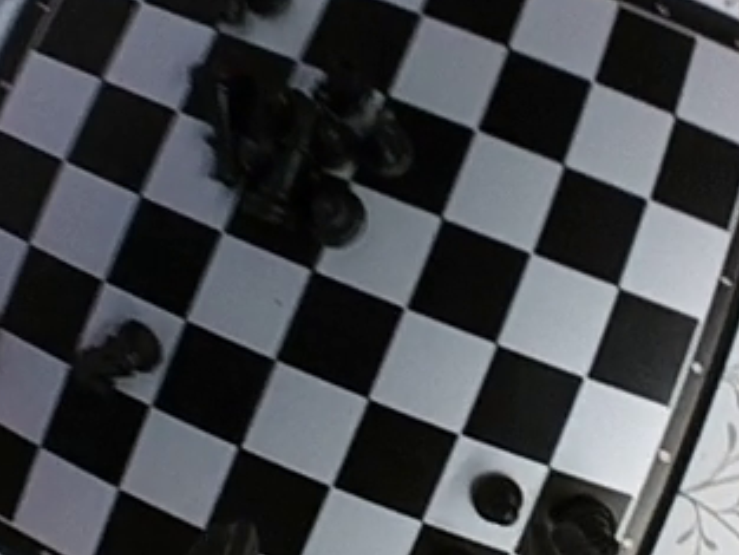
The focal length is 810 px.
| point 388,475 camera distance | 25.8 cm |
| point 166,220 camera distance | 26.4 cm |
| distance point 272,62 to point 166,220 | 6.5 cm |
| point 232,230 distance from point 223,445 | 7.1 cm |
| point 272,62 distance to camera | 26.5 cm |
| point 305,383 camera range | 26.0 cm |
